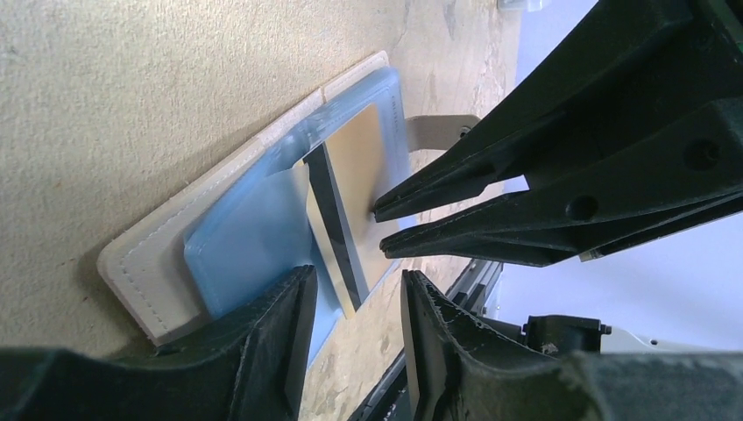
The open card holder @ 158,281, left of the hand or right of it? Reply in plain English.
Left!
